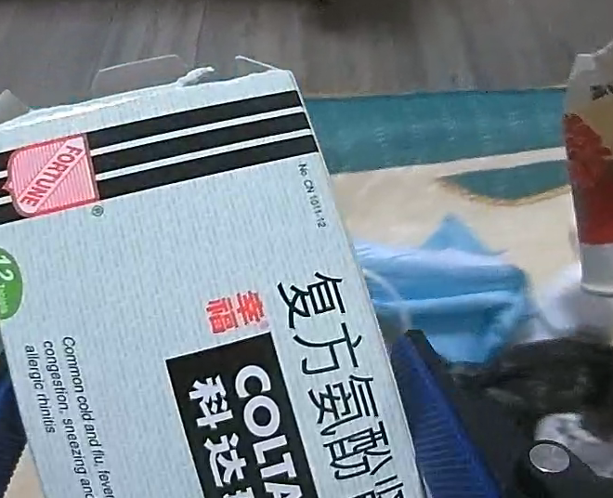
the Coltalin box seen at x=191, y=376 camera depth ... 9.9 cm.
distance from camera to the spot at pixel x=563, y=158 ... 28.0 cm.
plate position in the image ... No plate visible.
